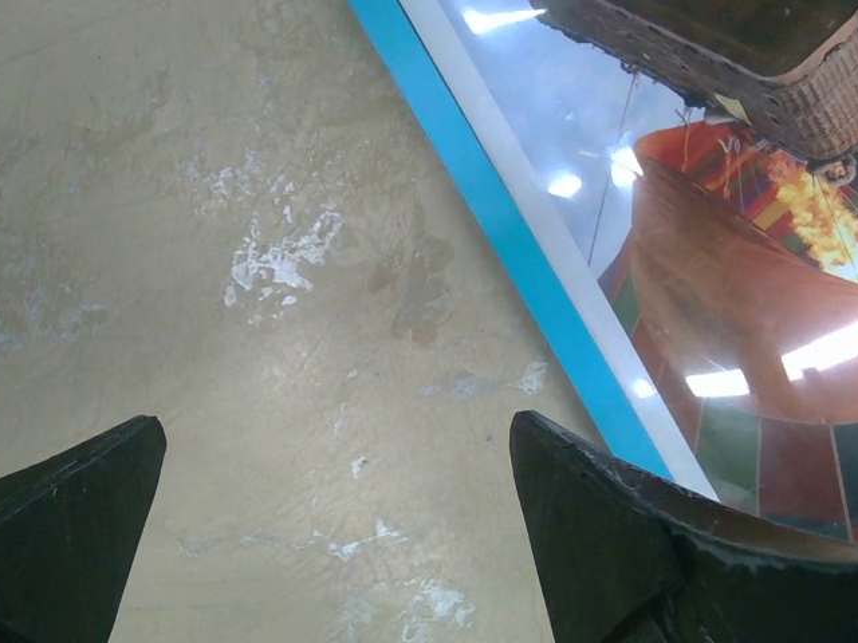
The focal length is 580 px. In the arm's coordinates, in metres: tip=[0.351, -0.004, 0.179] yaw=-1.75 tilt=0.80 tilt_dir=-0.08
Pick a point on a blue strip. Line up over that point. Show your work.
Blue strip: pixel (422, 79)
Going straight down, the gripper lands at: (379, 363)
Gap right in the image ≈ 0.021 m
Gap up in the image ≈ 0.145 m
Image right, in the arm's axes = (cos(yaw), sin(yaw)) = (cos(-1.75), sin(-1.75)) = (-0.178, -0.984)
Image up, in the arm's axes = (-sin(yaw), cos(yaw)) = (0.984, -0.178)
Move = gap right × image right + gap up × image up = 0.021 × (-0.178, -0.984) + 0.145 × (0.984, -0.178) = (0.139, -0.046) m
Goal = tip + move = (0.351, -0.004) + (0.139, -0.046) = (0.490, -0.050) m
Distance to move = √(0.139² + (-0.046)²) = 0.146 m
Already lined up (within 0.02 m)? 0.146 ≥ 0.02, so no
